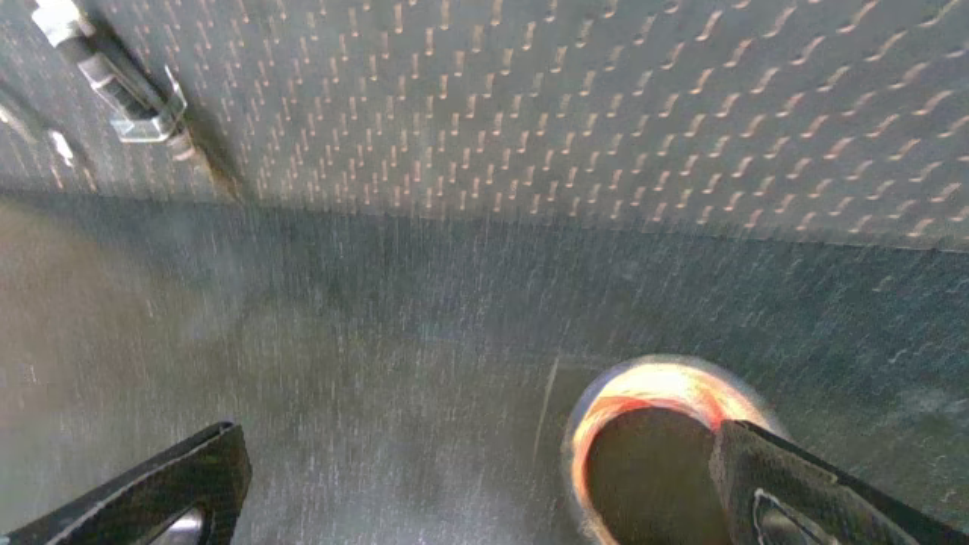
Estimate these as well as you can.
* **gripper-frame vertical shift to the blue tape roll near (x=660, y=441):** 4.6 in down.
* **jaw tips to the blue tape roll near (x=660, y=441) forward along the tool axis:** 4.2 in.
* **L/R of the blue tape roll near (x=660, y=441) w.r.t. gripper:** Right.
